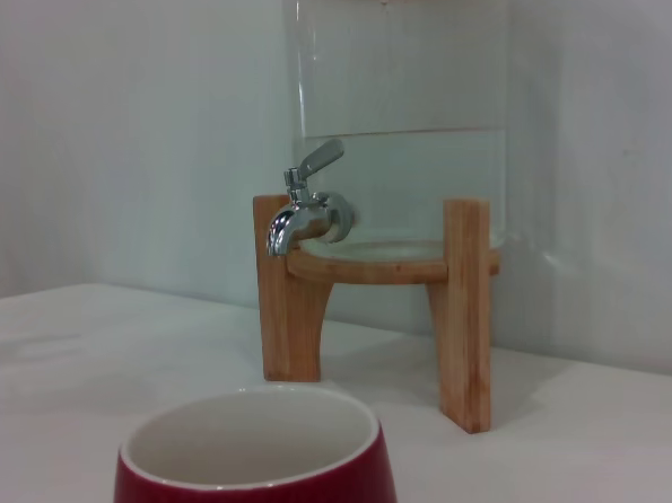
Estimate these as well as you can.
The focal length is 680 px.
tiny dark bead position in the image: Tiny dark bead not found
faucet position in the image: [303, 206]
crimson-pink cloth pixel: Can't see any crimson-pink cloth
